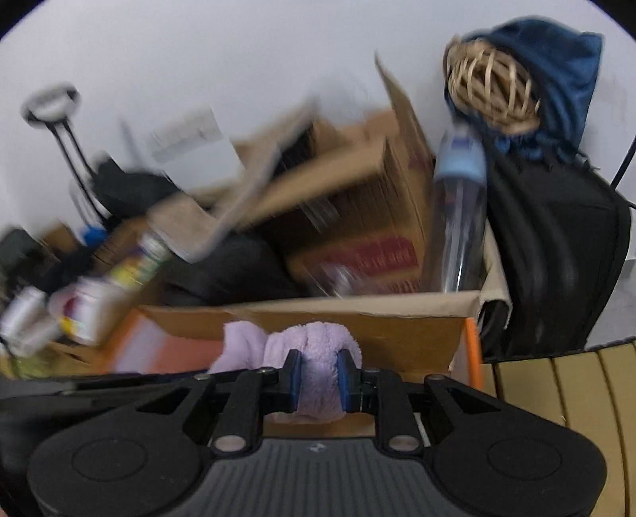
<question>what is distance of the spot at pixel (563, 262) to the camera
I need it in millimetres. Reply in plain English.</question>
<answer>Around 176 millimeters.</answer>
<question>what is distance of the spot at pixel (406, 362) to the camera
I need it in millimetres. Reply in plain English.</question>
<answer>Around 230 millimeters.</answer>
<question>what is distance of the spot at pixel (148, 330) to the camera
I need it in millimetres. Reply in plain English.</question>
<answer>Around 291 millimeters.</answer>
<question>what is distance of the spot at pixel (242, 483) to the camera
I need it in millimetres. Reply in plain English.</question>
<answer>Around 44 millimeters.</answer>
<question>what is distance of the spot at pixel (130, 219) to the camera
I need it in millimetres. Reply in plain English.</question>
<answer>Around 608 millimeters.</answer>
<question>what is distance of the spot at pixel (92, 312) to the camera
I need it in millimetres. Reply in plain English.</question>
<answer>Around 283 millimeters.</answer>
